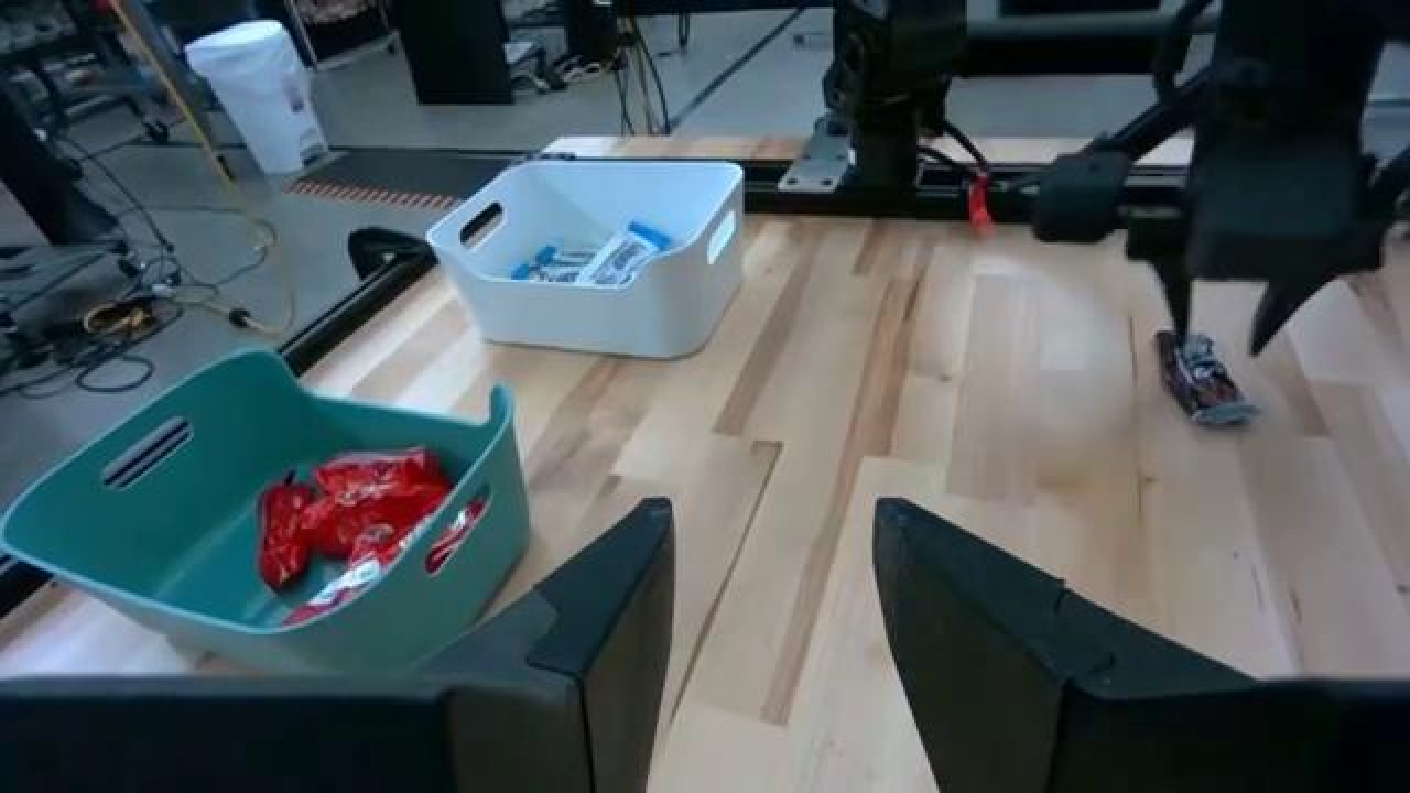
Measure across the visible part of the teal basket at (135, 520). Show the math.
True span ≈ 21.8 cm
Edges: (46, 477), (523, 550)
Apparent span = √((523 − 46)² + (550 − 477)²) = 483 px
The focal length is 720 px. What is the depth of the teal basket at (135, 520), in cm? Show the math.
Depth = focal length × true span ÷ apparent span = 720 × 21.8 ÷ 483 = 32.5 cm
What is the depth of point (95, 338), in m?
2.442
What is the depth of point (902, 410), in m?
0.404
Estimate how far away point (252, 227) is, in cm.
307.1
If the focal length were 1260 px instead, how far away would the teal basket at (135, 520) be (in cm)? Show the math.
Depth = focal length × true span ÷ apparent span = 1260 × 21.8 ÷ 483 = 56.9 cm
